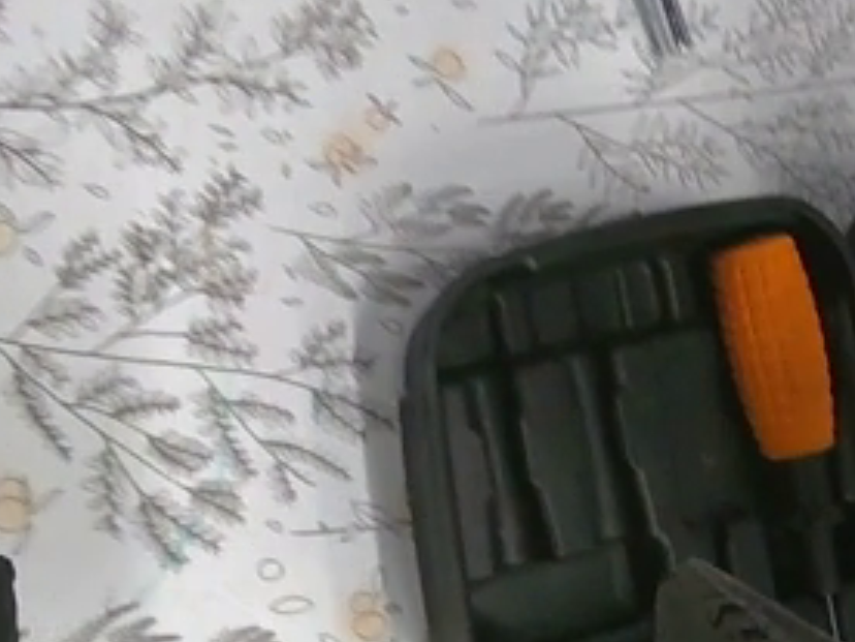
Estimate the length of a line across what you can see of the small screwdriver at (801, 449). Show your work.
Real size ≈ 10.4 cm
Edges: (750, 244), (837, 593)
Apparent size = √((837 − 750)² + (593 − 244)²) = 360 px
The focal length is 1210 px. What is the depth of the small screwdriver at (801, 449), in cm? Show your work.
Depth = focal length × real size ÷ apparent size = 1210 × 10.4 ÷ 360 = 35.0 cm
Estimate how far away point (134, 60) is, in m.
0.31
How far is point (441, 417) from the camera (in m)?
0.31
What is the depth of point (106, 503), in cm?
30.8
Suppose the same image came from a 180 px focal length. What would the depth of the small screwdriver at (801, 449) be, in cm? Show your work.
Depth = focal length × real size ÷ apparent size = 180 × 10.4 ÷ 360 = 5.2 cm
